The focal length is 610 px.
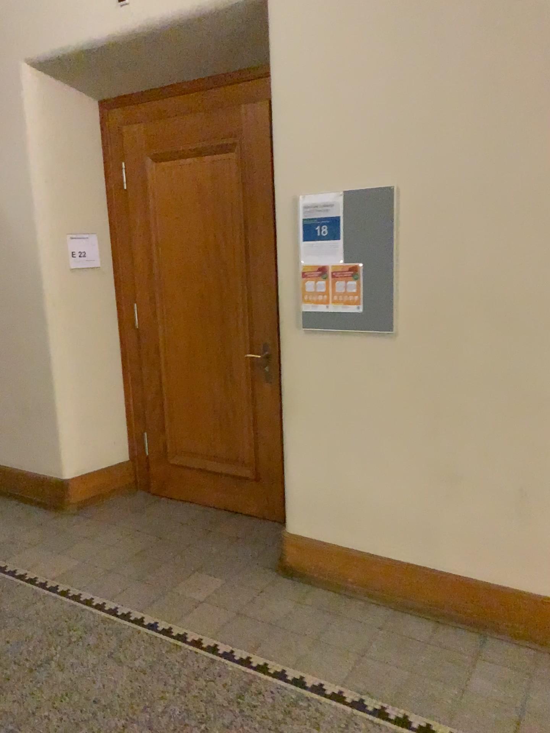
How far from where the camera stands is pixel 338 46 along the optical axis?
96.6 inches

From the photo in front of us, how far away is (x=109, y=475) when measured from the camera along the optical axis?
4059 mm

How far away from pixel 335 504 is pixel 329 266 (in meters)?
1.10

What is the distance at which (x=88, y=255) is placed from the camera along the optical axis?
3.84 m

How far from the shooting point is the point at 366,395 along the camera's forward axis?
2658 mm

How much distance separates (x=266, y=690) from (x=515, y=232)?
1.90 metres

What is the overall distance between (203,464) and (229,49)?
238 centimetres

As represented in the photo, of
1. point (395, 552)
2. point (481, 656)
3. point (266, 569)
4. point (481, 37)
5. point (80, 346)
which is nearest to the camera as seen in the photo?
point (481, 37)

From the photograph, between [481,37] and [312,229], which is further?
[312,229]

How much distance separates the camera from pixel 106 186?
12.7ft

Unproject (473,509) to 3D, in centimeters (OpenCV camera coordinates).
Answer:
(82, 62, 250)

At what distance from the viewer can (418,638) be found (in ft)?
8.10

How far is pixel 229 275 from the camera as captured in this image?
350cm

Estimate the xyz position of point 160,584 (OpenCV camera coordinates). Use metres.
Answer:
(-0.55, 1.09, 2.94)

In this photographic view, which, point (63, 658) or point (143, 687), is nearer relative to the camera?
point (143, 687)

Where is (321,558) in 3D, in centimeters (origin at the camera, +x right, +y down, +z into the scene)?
(22, 95, 290)

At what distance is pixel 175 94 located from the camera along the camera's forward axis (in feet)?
11.4

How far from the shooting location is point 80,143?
12.2 feet

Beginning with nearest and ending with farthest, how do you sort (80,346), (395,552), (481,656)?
(481,656) < (395,552) < (80,346)

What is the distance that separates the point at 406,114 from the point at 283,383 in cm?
127

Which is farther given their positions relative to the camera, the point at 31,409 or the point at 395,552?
the point at 31,409

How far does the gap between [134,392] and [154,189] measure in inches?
51.7

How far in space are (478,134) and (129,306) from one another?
8.01ft
